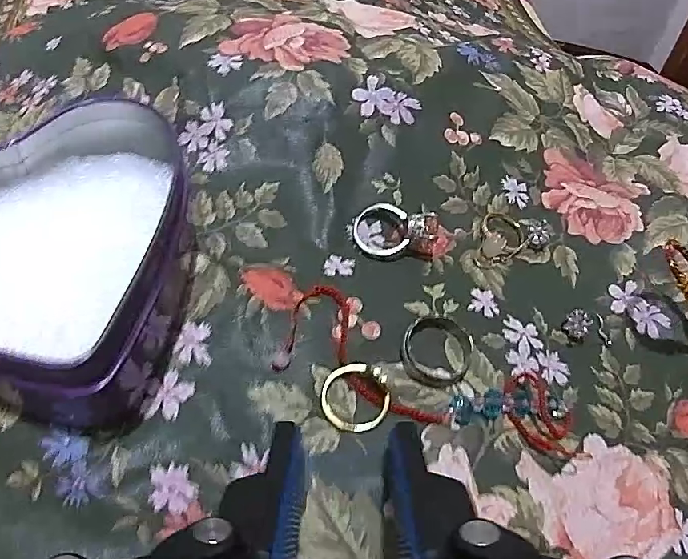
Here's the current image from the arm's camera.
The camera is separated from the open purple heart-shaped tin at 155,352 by twelve centimetres.
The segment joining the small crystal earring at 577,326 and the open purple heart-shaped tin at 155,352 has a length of fourteen centimetres.
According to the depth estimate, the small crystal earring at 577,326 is sixteen centimetres from the camera.
